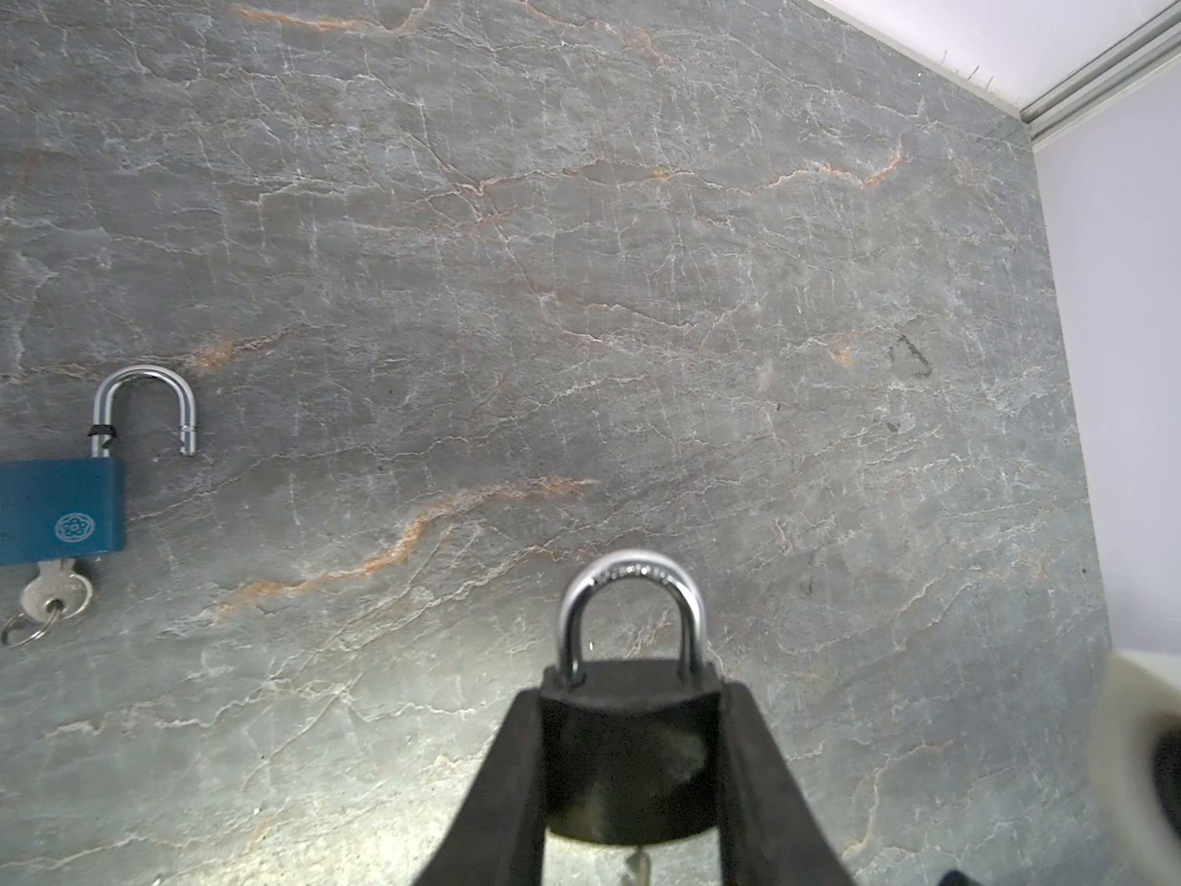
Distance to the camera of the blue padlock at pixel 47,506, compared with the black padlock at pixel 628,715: farther.
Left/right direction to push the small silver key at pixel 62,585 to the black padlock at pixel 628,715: right.
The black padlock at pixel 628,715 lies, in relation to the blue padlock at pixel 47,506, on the right side of it in the image.
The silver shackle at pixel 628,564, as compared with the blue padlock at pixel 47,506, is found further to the right in the image.
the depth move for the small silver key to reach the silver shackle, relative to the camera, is closer
